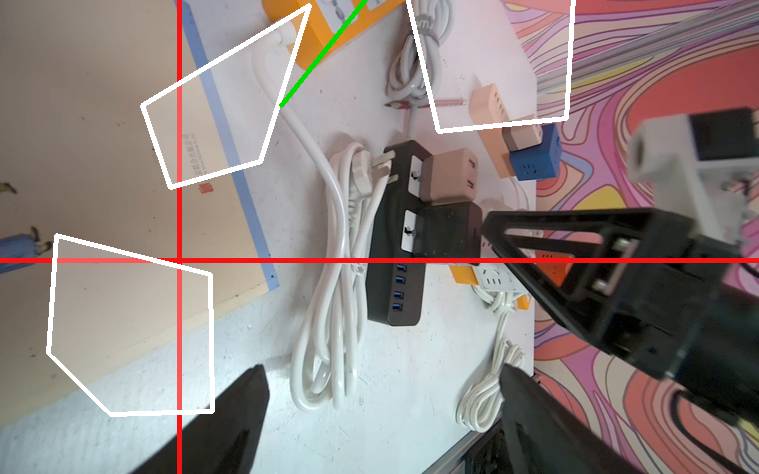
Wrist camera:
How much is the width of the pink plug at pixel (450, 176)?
2.0in
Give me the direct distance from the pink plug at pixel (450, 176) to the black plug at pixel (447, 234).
1.9in
